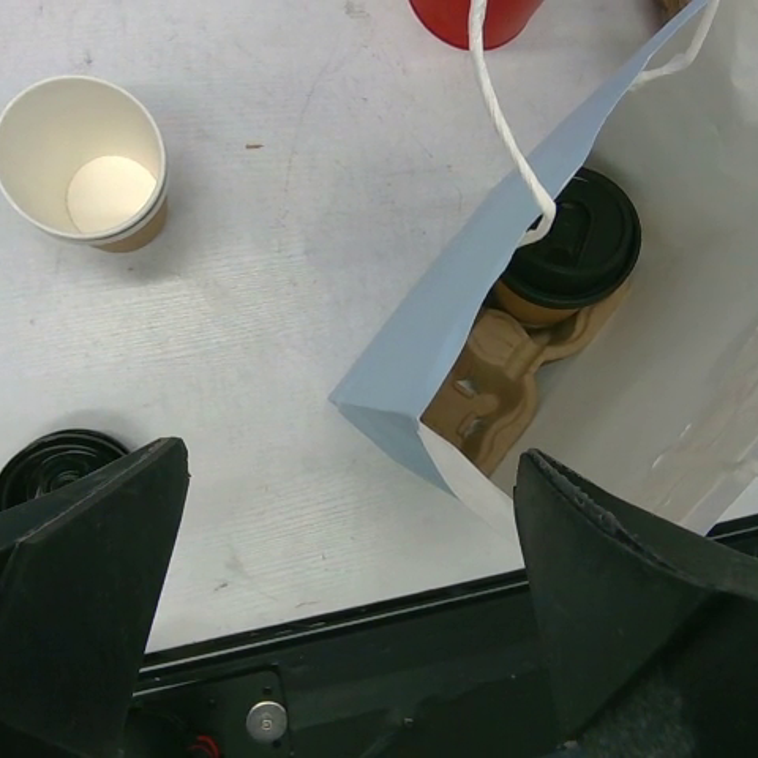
> In the approach direction, what's the distance between the fingertips and the paper bag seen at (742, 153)?
7.5 in.
> To center the gripper on the paper bag, go left or right?
Right.
